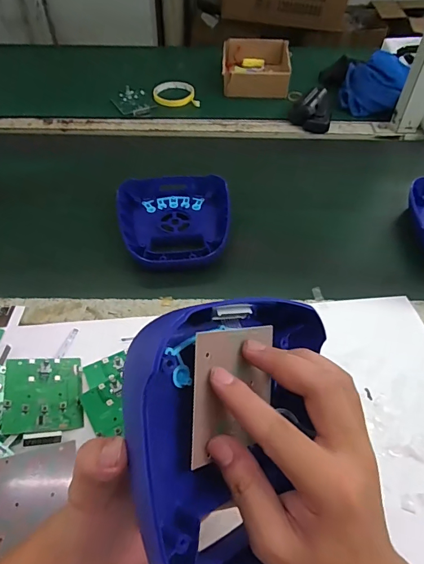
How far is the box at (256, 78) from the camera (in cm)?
86.8
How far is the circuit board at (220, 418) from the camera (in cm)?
26.0
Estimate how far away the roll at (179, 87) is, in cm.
86.6
